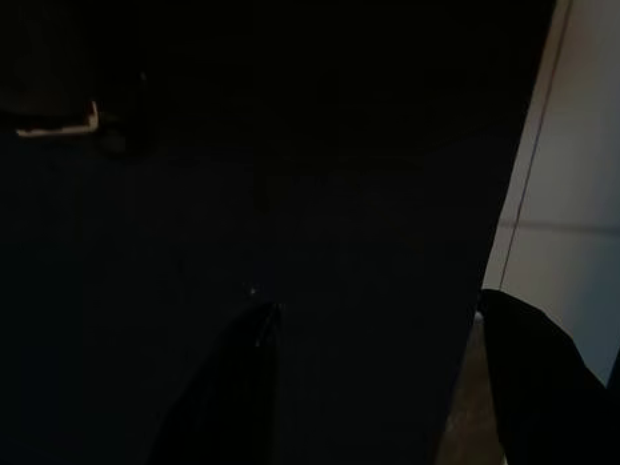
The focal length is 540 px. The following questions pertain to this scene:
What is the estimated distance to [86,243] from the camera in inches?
25.20

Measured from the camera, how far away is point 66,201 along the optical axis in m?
0.62

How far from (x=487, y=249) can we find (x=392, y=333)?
0.17 meters

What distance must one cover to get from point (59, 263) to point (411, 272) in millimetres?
429

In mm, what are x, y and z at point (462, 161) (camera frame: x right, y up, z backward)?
(191, 89, -669)

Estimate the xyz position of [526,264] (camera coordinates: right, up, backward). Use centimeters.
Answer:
(30.5, -4.5, -74.6)

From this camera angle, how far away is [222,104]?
604mm

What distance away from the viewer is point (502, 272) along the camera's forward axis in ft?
2.43

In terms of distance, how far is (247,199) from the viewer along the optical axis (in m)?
0.65

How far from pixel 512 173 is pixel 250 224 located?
344 mm

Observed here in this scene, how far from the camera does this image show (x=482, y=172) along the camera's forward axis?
67.9 cm

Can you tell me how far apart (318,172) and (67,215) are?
0.952 ft

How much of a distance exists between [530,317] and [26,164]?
63.0 cm

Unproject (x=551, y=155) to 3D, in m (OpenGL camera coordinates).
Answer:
(0.318, 0.102, -0.694)

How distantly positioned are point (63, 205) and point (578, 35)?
64.4 cm

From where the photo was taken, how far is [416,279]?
27.95 inches

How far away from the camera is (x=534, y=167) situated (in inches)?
27.35

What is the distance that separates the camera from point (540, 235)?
0.73m
